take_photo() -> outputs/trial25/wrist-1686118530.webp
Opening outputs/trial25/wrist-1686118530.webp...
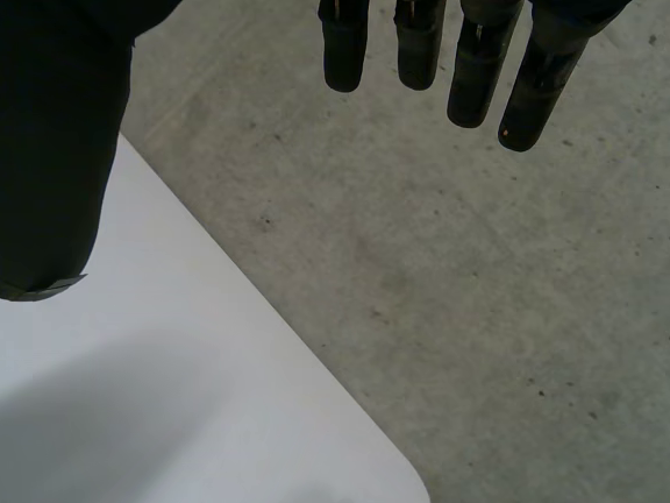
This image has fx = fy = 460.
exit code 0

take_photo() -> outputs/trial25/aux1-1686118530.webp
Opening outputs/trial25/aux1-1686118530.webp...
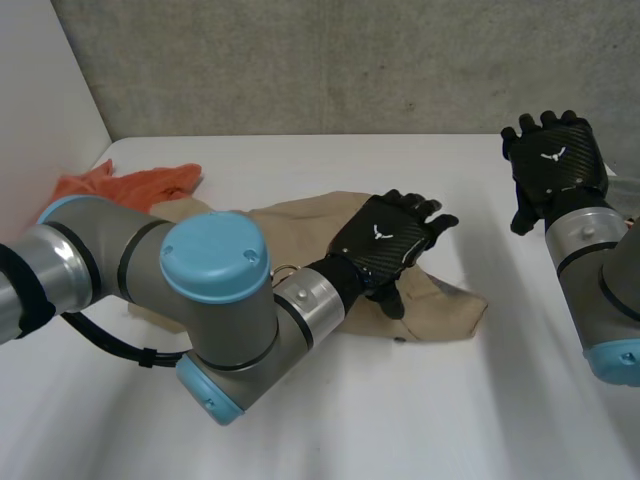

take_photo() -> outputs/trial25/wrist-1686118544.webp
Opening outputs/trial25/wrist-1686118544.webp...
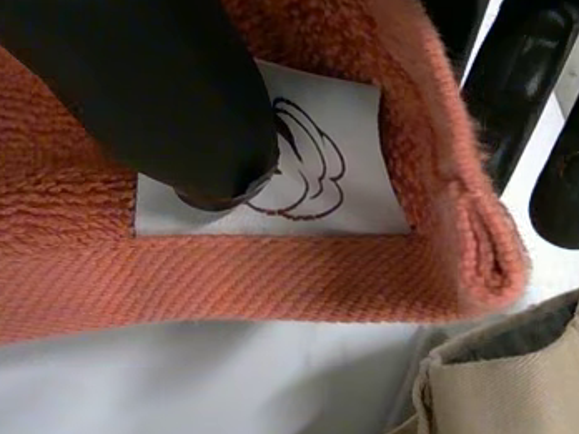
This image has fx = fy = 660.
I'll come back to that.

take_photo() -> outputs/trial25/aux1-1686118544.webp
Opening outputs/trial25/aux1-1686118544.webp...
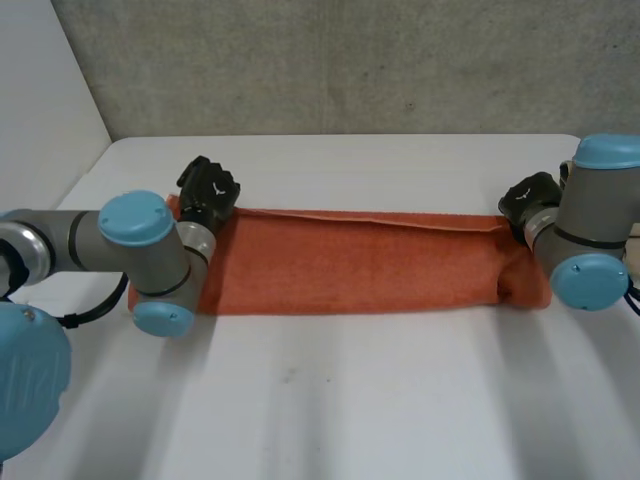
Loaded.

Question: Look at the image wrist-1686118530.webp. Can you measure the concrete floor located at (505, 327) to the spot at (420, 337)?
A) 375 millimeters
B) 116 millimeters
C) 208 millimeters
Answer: B

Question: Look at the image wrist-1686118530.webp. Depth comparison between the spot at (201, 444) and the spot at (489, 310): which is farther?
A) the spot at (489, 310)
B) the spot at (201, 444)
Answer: A

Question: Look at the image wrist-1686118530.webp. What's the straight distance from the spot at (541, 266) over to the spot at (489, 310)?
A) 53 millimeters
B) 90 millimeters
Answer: B

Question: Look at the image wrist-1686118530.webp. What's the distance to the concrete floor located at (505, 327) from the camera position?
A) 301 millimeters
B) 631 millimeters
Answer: B

